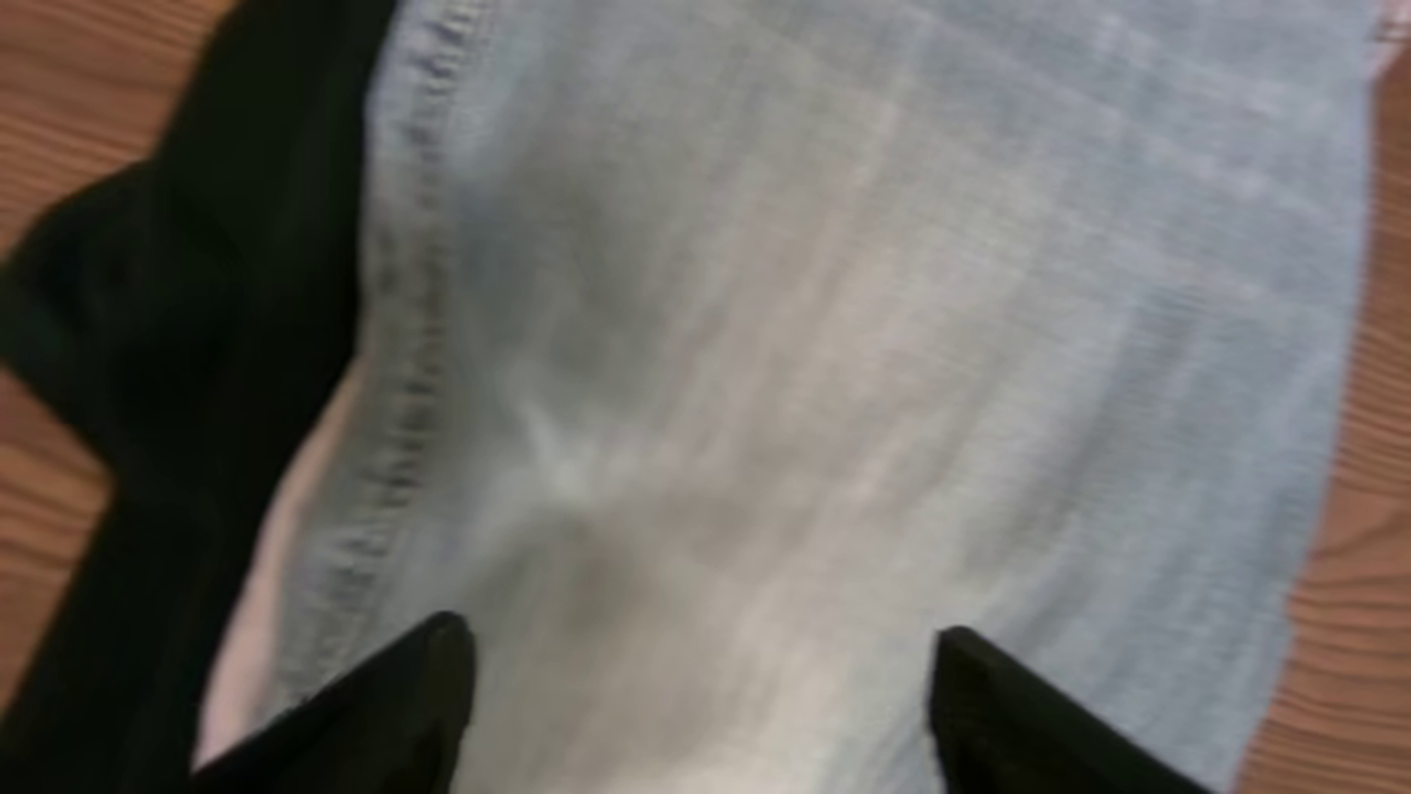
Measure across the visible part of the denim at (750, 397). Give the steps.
True span ≈ 23.2 cm
Edge pixels: (358, 397), (1339, 397)
Apparent span = 1339 - 358 = 981 px
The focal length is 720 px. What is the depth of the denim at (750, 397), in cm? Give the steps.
Distance from the camera = focal length · true span / apparent span = 720 · 23.2 / 981 = 17.0 cm
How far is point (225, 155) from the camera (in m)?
0.200
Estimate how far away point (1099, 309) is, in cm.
15.9
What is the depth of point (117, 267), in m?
0.197
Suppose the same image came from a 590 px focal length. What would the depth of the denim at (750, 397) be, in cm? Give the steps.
Distance from the camera = focal length · true span / apparent span = 590 · 23.2 / 981 = 14.0 cm
